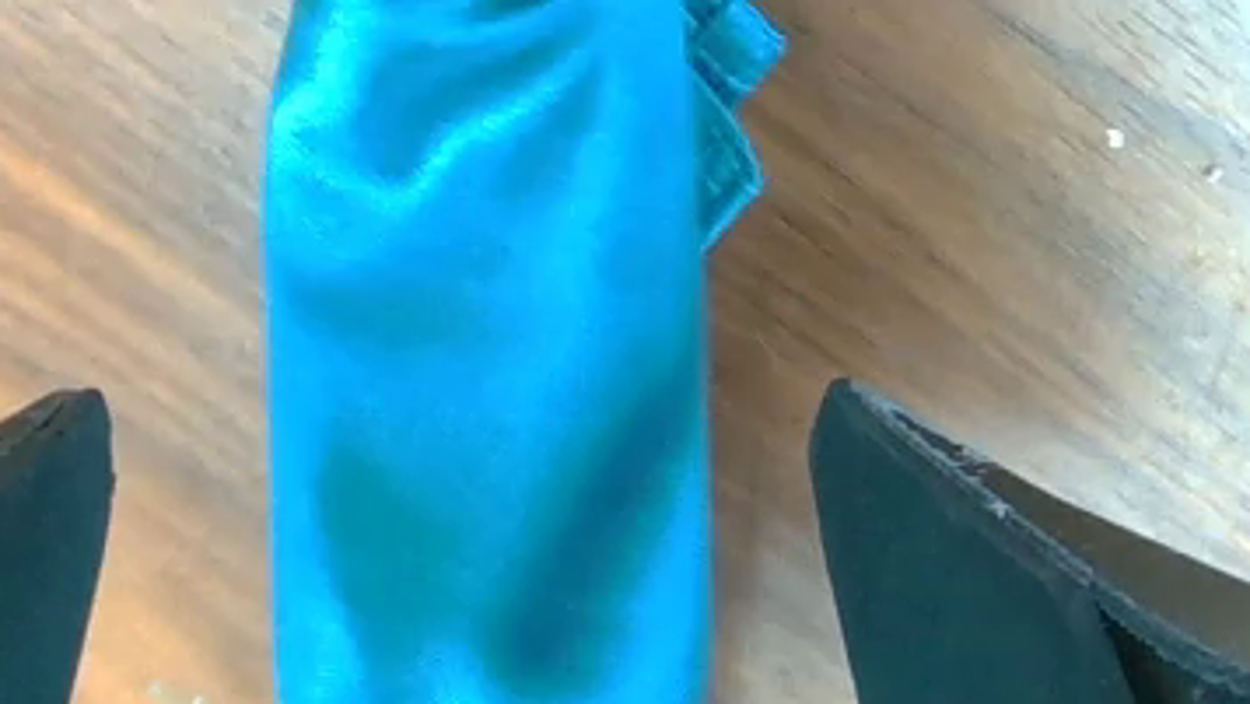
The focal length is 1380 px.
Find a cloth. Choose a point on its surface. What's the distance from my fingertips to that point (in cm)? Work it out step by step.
Where the fingertips would meet: at (456, 419), depth: about 14.9 cm
Cloth: at (484, 232), depth: about 16.2 cm
Ahead = object depth - fingertip depth = 16.2 - 14.9 = 1.3 cm
Right of the fingertips: about 0.3 cm
Down from the fingertips: about -2.0 cm
Straight-line distance = sqrt(ahead^2 + right^2 + down^2) = sqrt(1.3^2 + 0.3^2 + (-2.0)^2) = 2.4 cm
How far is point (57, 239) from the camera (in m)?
0.209
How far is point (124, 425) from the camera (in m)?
0.213
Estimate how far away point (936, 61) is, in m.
0.167
